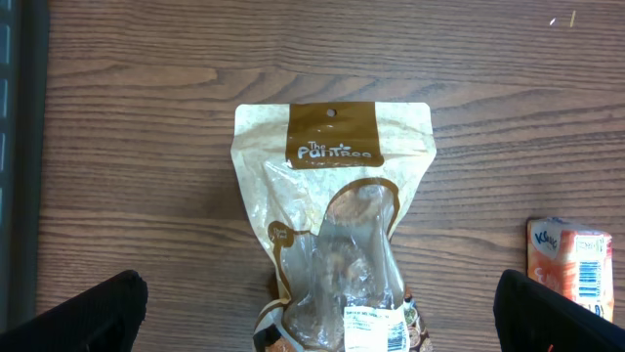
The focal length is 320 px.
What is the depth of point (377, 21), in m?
0.26
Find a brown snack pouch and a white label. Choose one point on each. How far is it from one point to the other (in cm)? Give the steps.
Brown snack pouch: pixel (333, 159), depth ≈ 22.7 cm
White label: pixel (376, 329), depth ≈ 22.9 cm
Difference in the image plane ≈ 12.6 cm
Depth difference = 22.9 − 22.7 = 0.2 cm
Straight-line distance = √(difference in the image plane² + depth difference²) = √(12.6² + 0.2²) = 12.6 cm
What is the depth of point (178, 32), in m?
0.26
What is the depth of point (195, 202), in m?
0.26
